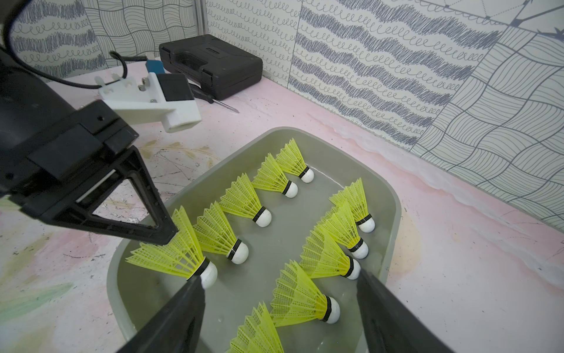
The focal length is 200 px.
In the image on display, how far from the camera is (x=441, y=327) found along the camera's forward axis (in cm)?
26.2

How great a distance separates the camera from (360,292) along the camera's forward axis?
93 millimetres

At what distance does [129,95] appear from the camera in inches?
6.56

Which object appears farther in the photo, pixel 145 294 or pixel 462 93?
pixel 462 93

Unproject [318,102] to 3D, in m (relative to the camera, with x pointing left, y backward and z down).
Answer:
(-0.125, -0.626, -0.206)

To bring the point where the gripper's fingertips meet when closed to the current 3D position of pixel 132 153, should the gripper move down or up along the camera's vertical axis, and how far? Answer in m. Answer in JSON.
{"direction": "up", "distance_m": 0.065}

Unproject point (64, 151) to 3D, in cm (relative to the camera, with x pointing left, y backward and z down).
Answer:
(12.0, -10.9, -1.1)

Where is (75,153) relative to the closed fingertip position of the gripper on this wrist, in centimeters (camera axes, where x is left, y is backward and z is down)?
(11.8, -1.7, -6.1)

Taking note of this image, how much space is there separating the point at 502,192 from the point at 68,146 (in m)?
0.745

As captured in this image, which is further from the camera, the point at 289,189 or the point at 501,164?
the point at 501,164

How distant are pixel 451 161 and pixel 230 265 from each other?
0.568 metres

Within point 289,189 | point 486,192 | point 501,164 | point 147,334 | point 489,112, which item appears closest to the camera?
point 147,334

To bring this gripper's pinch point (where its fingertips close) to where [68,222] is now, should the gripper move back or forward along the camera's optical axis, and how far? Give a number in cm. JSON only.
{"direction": "forward", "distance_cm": 2.9}

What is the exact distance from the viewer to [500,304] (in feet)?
0.964

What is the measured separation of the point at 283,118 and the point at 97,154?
1.394ft

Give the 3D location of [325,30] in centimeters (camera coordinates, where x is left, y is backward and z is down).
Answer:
(-11.9, -51.3, -34.5)

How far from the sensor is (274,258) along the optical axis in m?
0.283

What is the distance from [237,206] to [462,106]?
1.696ft

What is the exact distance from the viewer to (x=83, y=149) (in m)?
0.115

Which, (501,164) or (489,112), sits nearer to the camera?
(489,112)

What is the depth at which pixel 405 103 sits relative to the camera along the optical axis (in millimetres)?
490

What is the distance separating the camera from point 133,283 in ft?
0.694

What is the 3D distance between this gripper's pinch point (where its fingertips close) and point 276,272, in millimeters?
192

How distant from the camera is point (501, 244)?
0.366m

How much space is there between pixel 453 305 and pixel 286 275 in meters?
0.247

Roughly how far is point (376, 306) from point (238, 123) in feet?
1.457

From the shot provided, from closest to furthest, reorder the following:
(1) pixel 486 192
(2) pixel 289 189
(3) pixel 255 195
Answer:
(3) pixel 255 195 < (2) pixel 289 189 < (1) pixel 486 192
